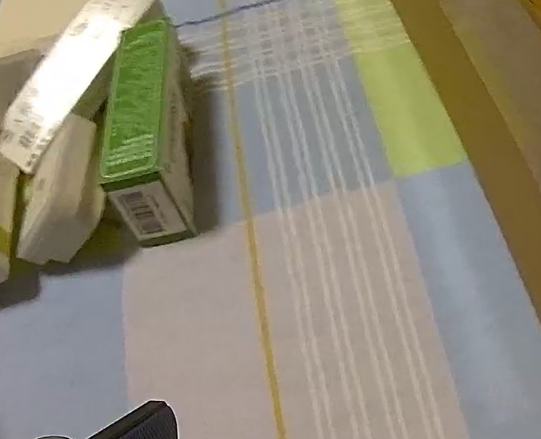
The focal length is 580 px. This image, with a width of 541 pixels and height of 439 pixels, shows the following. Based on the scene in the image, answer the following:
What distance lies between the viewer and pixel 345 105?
1.062ft

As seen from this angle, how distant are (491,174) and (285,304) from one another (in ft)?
0.36

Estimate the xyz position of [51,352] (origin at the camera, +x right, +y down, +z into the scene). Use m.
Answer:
(-0.113, 0.065, 0.283)

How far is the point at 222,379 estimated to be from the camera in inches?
10.06

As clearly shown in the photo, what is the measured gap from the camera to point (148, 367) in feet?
0.88

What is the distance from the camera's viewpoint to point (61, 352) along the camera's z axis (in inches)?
11.09

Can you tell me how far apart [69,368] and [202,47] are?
218mm

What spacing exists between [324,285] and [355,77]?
5.22 inches

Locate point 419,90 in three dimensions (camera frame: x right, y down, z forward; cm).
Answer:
(8.1, -7.2, 31.9)

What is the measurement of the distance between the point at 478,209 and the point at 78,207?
0.618ft

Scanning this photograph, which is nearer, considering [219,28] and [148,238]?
[148,238]

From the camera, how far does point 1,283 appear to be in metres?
0.29

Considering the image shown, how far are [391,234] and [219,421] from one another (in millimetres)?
116

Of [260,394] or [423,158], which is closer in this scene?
[260,394]

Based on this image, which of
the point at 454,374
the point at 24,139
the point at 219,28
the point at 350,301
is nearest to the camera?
the point at 454,374

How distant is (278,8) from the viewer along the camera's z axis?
38.4 cm

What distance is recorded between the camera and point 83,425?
258 mm

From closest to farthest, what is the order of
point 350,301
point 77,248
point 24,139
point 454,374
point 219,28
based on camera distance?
1. point 454,374
2. point 350,301
3. point 77,248
4. point 24,139
5. point 219,28

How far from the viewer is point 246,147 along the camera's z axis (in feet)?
1.06

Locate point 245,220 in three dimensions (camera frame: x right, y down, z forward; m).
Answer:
(-0.012, 0.000, 0.298)

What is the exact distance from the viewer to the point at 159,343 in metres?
0.27

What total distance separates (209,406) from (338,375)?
0.06 m

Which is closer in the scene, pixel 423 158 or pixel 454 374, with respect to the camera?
pixel 454 374
